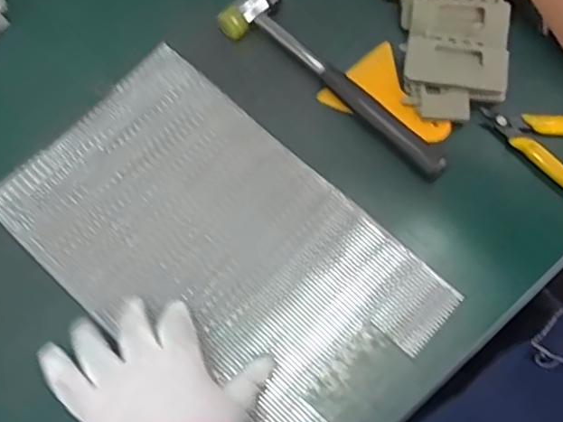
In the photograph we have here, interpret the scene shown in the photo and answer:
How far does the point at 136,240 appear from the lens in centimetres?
47.8

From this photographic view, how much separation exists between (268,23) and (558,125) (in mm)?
264

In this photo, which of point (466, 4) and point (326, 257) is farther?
point (466, 4)

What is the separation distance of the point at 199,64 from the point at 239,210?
0.562 ft

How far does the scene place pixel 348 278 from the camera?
462mm

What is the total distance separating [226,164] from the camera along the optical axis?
501 millimetres

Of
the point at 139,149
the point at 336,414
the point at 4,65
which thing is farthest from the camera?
the point at 4,65

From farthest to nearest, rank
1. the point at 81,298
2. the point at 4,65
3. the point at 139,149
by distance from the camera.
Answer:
the point at 4,65, the point at 139,149, the point at 81,298

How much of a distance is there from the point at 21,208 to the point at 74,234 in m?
0.05

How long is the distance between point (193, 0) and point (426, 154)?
26.8cm

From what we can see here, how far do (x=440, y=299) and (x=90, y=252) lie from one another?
0.27m

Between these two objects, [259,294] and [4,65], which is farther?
[4,65]

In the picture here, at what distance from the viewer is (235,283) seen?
466 mm

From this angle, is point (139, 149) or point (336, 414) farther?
point (139, 149)

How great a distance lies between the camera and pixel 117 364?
403 mm

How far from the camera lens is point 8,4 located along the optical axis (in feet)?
1.86

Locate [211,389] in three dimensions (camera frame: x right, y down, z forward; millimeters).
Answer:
(-45, 115, 383)

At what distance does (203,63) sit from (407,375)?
343 millimetres

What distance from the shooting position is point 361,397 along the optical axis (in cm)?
42.4

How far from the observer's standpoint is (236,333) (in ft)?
1.48

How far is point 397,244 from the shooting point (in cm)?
46.3

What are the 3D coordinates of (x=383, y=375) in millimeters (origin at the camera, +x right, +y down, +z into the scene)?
(75, 120, 430)

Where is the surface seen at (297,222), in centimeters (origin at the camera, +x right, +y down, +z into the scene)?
(1.3, 1.0, 48.0)
